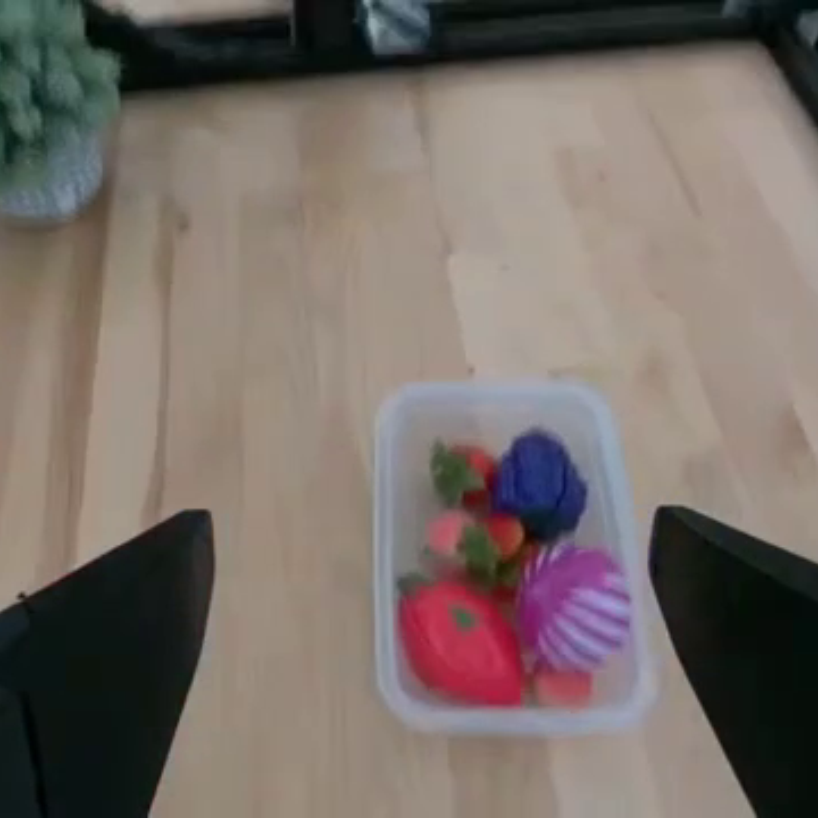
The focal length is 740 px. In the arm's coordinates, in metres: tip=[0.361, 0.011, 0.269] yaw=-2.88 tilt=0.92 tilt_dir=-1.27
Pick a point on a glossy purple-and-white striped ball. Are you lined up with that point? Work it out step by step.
Glossy purple-and-white striped ball: pixel (576, 610)
Where the gripper would land, going straight down: (416, 770)
Offset right in the image ≈ 0.069 m
Offset up in the image ≈ 0.054 m
Image right, in the arm's axes = (cos(yaw), sin(yaw)) = (cos(-2.88), sin(-2.88)) = (-0.966, -0.259)
Image up, in the arm's axes = (-sin(yaw), cos(yaw)) = (0.259, -0.966)
Move = offset right * image right + offset up * image up = 0.069 * (-0.966, -0.259) + 0.054 * (0.259, -0.966) = (-0.053, -0.070) m
New position = tip + move = (0.361, 0.011) + (-0.053, -0.070) = (0.308, -0.059) m
Length of the move = sqrt((-0.053)^2 + (-0.070)^2) = 0.088 m
Lined up (within 0.02 m)? 0.088 >= 0.02, so no
